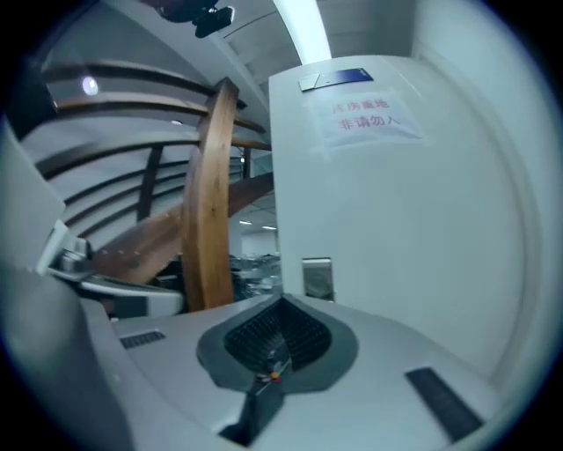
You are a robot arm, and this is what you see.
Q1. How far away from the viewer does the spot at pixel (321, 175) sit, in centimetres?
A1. 30.6 cm

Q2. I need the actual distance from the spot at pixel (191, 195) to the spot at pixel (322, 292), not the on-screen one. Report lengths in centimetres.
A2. 57.4 cm

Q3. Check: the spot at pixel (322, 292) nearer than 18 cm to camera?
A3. nope

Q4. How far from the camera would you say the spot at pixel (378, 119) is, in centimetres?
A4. 25.9 cm

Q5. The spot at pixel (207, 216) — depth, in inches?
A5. 18.5 in

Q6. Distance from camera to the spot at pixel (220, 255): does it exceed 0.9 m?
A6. nope

